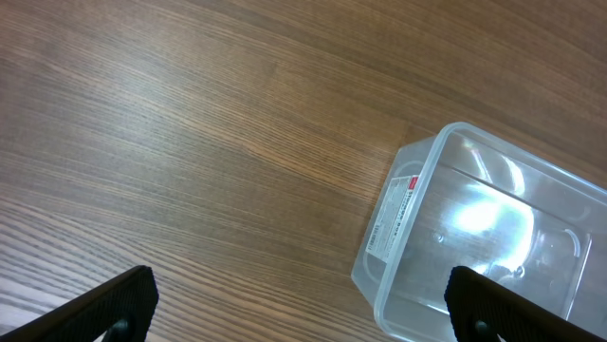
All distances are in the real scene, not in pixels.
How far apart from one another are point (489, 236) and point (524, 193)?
0.07 meters

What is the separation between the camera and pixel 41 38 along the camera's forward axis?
0.949ft

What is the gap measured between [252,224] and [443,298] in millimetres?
236

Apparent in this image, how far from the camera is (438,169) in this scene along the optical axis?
356 millimetres

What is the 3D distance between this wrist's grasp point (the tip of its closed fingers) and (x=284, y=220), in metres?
0.23

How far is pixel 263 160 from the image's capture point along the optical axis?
12.67 inches

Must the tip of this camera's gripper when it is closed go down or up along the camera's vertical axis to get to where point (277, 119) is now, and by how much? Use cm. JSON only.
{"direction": "up", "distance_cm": 9.0}

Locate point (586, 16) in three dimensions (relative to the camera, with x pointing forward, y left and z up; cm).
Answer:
(39.8, -36.8, 20.3)

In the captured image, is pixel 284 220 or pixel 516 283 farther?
pixel 516 283

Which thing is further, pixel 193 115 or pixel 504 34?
pixel 504 34

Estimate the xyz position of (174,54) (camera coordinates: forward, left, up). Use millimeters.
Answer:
(309, 130, 119)

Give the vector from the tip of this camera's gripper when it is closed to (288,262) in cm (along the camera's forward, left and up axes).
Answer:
(22.9, 1.5, -6.1)

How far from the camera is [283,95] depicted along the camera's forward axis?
327mm

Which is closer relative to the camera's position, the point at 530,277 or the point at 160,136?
the point at 160,136

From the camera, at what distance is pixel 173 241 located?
305 millimetres

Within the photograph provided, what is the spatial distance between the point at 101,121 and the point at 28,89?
0.07 metres

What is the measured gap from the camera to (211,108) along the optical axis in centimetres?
31.4

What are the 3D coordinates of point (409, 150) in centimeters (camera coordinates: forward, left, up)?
(31.2, -10.7, 2.2)

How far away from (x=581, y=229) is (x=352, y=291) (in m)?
0.31

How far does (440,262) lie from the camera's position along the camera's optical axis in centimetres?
35.5

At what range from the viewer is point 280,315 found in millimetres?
322

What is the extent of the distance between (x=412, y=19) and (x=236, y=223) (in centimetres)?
30.4

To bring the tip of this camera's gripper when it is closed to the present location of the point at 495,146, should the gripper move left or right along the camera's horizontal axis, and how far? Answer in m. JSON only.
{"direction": "right", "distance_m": 0.164}

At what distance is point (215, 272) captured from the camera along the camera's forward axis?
31.1 centimetres

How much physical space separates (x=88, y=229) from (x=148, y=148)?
0.310 ft
